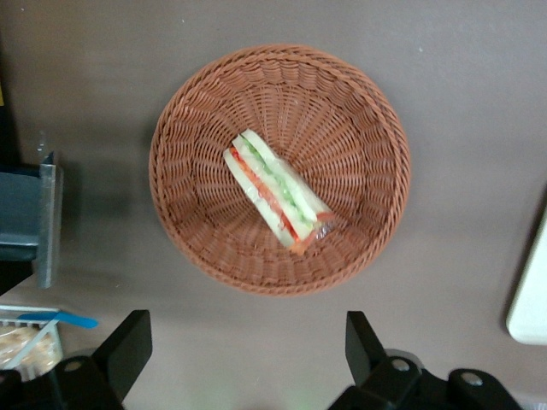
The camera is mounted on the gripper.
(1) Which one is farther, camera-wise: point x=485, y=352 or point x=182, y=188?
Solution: point x=485, y=352
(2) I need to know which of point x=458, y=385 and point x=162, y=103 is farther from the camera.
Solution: point x=162, y=103
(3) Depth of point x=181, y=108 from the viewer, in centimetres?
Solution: 35.4 cm
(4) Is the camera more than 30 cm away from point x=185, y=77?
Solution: yes
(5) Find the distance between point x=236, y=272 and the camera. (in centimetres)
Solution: 43.1 cm
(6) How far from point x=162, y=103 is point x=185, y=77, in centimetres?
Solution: 4.3 cm
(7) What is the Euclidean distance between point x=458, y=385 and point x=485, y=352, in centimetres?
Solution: 52.9 cm
